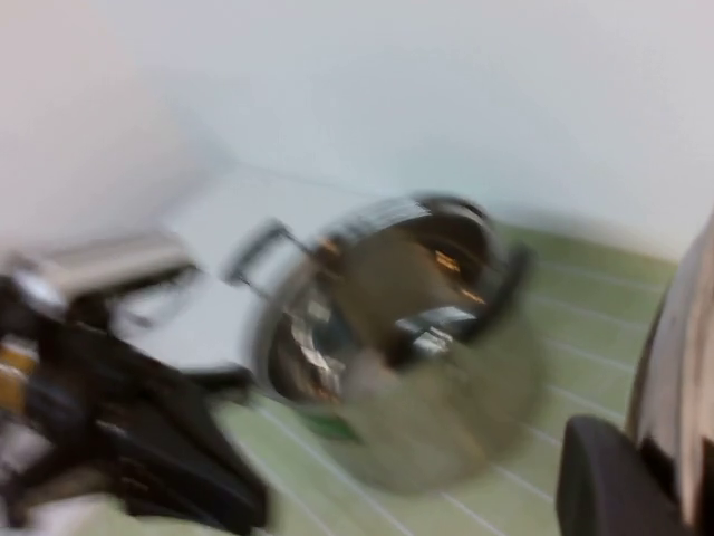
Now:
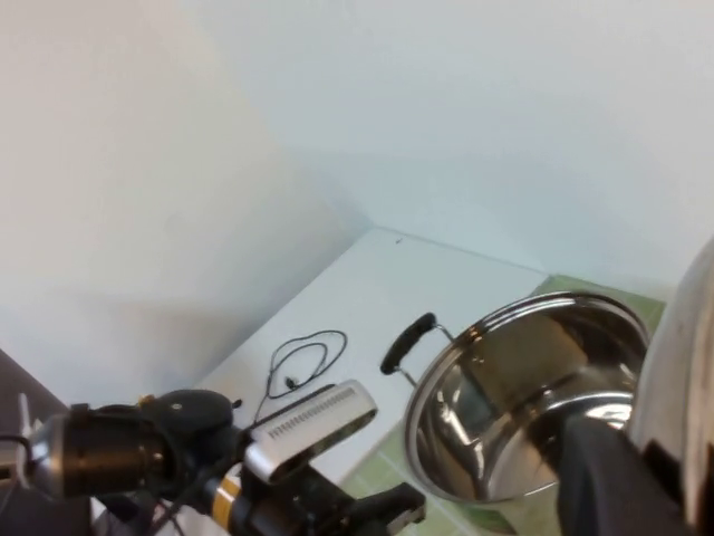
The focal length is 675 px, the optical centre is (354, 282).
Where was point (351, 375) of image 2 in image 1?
[206, 312]
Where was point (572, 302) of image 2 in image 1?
[430, 212]
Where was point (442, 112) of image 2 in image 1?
[307, 20]
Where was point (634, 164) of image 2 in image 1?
[499, 72]
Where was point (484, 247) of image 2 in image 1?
[350, 180]
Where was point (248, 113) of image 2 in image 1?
[96, 31]
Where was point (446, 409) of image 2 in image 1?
[303, 327]
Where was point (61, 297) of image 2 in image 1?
out of view
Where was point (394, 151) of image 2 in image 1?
[257, 71]
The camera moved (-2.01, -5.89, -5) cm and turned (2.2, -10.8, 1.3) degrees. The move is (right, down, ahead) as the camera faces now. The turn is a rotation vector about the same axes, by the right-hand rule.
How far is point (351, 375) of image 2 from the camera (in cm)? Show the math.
Same point in image 1: (206, 312)
Lens distortion: small
Without the rotation = (206, 312) rotated by (-2.2, 10.8, -1.3) degrees = (336, 339)
Disparity in y = 339 - 375 = -36 px
Pixels from centre = 339 - 282 = 57 px
Depth = (focal length × move down - pixels from centre × move ahead) / disparity = (675 × (-5.89) - 57 × (-5)) / (-36) = (-3975.75 - (-285)) / (-36) = -3690.75 / (-36) = 102.5 cm
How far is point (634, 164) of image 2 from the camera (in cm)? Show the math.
Same point in image 1: (499, 72)
Lens distortion: small
Without the rotation = (499, 72) rotated by (-2.2, 10.8, -1.3) degrees = (632, 84)
Disparity in y = 84 - 164 = -80 px
Pixels from centre = 84 - 282 = -198 px
Depth = (focal length × move down - pixels from centre × move ahead) / disparity = (675 × (-5.89) - (-198) × (-5)) / (-80) = (-3975.75 - 990) / (-80) = -4965.75 / (-80) = 62.1 cm
